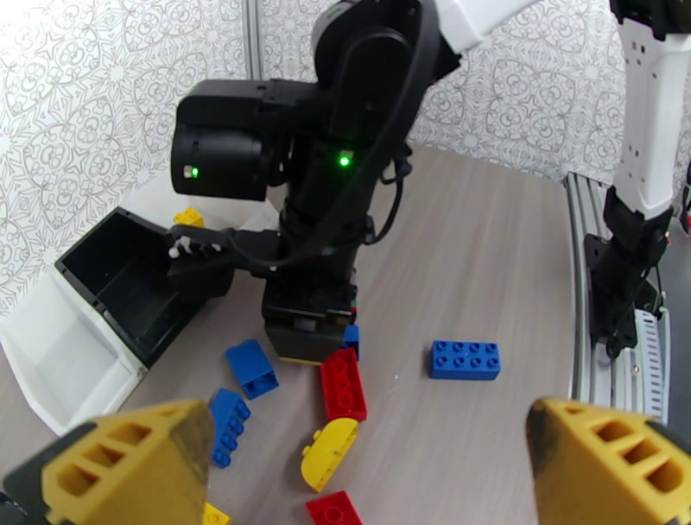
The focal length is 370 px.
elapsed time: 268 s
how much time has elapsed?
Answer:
268 seconds have elapsed.
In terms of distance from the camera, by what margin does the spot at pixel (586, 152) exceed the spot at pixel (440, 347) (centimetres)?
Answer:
Roughly 27.1 centimeters farther from the camera.
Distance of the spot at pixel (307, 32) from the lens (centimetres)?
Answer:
Depth: 66.4 centimeters.
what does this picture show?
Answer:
it shows robot arms working around a table with colourful toy bricks and some bins on it.
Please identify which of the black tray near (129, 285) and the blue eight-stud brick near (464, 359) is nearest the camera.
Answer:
It looks like the blue eight-stud brick is nearer.
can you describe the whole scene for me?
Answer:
a black robot arm with green lights is reaching down to a wood-look table scattered with red, blue and yellow toy bricks. black and white bins sit on the left, and part of another arm is on the right. the walls behind have a patterned grey and white covering, and two yellow gripper fingers poke in at the bottom.
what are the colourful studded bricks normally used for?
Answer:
building toy models
